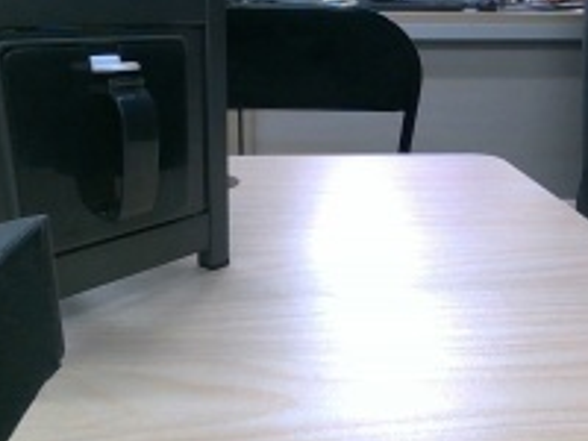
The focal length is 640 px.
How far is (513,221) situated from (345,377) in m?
0.192

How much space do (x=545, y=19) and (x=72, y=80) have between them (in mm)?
1544

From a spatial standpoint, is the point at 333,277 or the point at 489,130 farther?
the point at 489,130

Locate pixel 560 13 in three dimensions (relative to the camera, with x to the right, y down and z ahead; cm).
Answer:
(65.2, -50.8, 153.4)

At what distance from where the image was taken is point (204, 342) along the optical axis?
0.227 meters

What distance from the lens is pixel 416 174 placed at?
1.510ft

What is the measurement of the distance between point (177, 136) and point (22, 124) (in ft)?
0.205

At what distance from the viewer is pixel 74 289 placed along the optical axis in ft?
0.765

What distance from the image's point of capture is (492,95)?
159.7 centimetres

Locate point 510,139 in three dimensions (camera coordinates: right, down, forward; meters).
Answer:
(0.557, -0.209, 1.632)

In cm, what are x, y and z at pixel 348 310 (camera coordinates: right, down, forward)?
(2.1, 3.5, 25.3)

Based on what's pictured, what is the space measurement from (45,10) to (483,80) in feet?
4.974

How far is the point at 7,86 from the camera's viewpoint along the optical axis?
200 mm

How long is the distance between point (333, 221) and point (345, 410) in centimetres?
17.5

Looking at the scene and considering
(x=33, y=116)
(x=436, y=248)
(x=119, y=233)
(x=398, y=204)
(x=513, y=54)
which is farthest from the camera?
(x=513, y=54)

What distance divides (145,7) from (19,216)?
0.089 meters

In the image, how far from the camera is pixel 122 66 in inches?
8.52

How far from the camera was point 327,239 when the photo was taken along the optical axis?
1.077 ft

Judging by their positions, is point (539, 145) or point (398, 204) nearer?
point (398, 204)

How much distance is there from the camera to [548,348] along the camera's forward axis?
0.226m

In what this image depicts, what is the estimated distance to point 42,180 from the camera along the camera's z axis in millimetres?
215

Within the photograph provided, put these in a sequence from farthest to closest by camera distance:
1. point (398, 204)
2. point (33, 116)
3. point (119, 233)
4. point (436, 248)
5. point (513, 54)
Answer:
point (513, 54) → point (398, 204) → point (436, 248) → point (119, 233) → point (33, 116)

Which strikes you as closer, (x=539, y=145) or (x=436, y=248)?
(x=436, y=248)
